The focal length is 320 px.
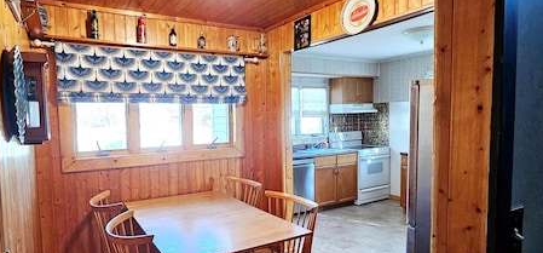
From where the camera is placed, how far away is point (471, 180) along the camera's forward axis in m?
0.98

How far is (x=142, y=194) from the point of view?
2.73 m

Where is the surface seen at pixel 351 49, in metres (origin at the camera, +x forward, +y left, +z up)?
(4.66, -1.06, 1.06)

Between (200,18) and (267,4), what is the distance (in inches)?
27.0

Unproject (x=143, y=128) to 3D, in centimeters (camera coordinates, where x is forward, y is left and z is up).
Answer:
(282, 119, -2)

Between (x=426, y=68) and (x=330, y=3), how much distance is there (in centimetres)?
299

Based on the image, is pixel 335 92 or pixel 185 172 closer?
pixel 185 172

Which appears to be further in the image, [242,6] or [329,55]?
[329,55]

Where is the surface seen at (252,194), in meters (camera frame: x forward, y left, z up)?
(2.96, 0.20, -0.63)

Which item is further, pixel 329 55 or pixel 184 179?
pixel 329 55

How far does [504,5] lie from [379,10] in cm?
147

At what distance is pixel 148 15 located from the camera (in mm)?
2672

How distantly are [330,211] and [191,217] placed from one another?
310cm

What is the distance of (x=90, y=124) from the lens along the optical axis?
2.57 metres

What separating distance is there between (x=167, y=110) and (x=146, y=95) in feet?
0.93

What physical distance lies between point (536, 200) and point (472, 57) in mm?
533

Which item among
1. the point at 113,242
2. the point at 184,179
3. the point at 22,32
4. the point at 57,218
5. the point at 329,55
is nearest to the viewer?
the point at 113,242

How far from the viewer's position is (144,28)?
2653 mm

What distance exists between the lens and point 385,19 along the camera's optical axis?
229cm

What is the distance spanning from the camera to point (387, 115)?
19.3ft

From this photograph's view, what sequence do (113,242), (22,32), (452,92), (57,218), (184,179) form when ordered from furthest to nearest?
(184,179), (57,218), (22,32), (113,242), (452,92)

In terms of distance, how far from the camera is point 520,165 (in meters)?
1.05

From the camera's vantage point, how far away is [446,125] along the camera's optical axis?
1.02 metres
